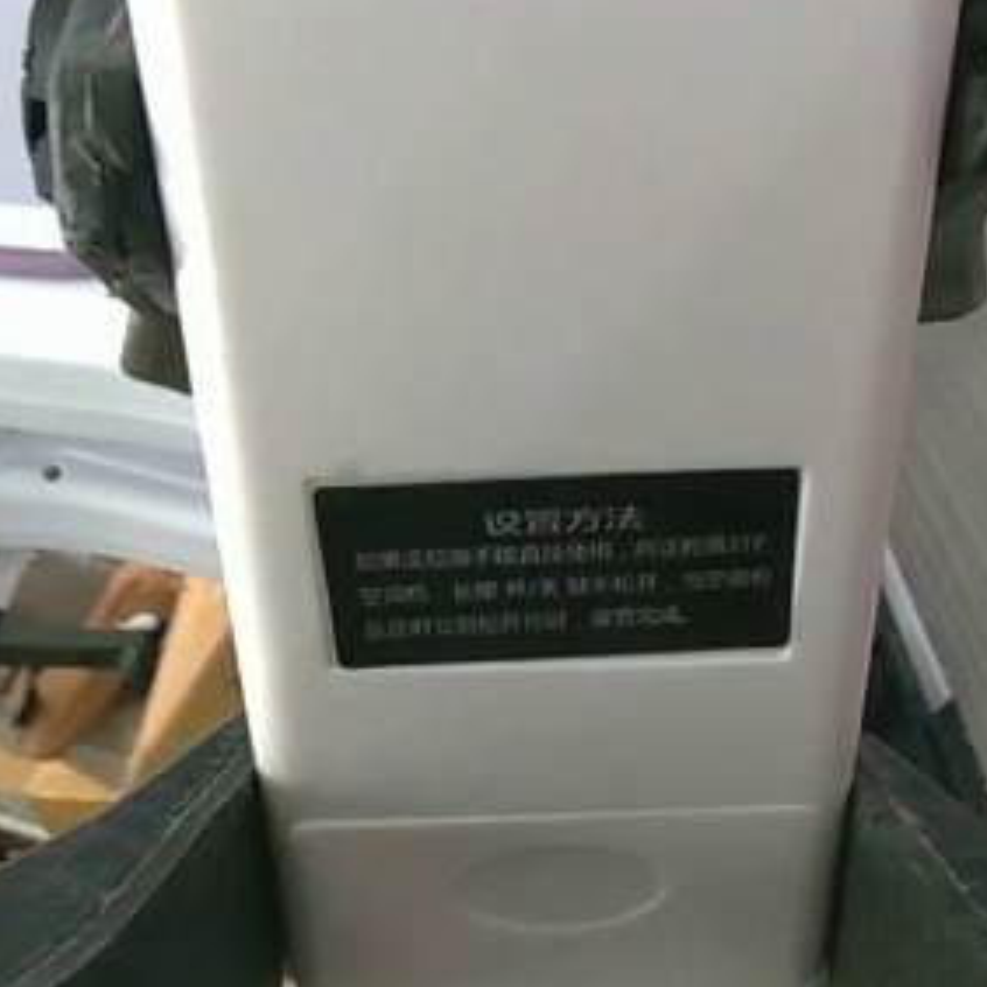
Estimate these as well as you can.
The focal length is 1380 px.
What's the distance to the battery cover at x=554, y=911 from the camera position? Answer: It's roughly 12.1 centimetres from the lens.
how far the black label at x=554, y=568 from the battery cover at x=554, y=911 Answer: Somewhere around 3.6 centimetres.
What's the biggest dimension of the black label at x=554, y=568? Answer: My estimate is 3.5 centimetres.
